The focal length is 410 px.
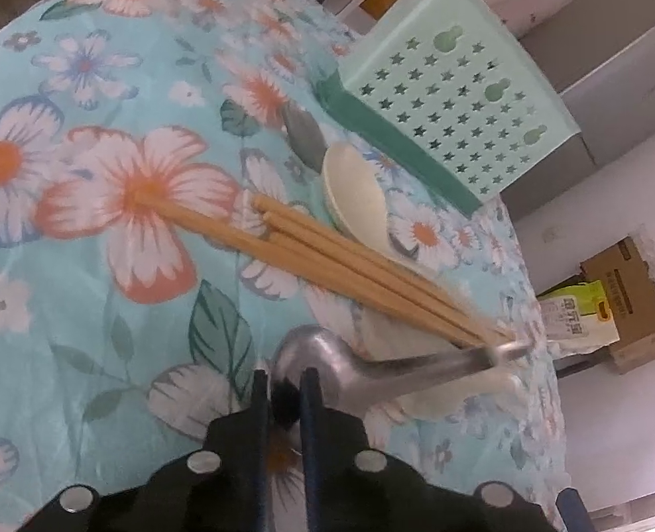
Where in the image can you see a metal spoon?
(325, 364)

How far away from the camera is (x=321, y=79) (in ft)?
1.025

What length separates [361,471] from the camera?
7.4 centimetres

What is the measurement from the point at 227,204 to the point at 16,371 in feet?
0.323

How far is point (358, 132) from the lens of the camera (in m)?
0.291

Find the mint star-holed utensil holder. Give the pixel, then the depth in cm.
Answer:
(457, 106), 28.7 cm

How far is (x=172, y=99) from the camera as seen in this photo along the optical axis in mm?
158

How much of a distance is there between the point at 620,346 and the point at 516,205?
1.112 meters

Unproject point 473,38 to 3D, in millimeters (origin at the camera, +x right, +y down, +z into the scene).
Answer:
(108, -161, 244)

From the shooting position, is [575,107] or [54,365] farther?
[575,107]

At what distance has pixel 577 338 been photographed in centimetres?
130.6

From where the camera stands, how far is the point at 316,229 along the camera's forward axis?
17.6cm

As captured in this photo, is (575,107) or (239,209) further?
(575,107)

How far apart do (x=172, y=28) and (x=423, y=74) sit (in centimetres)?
17.5

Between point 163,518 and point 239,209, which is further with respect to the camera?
point 239,209

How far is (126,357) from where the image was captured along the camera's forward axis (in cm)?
9.7

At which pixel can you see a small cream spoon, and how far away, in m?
[355,199], 0.229 m

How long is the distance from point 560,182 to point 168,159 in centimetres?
232.1

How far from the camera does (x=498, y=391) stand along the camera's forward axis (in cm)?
24.7

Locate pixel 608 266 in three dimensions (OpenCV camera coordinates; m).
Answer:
(1.211, -0.015, 1.448)
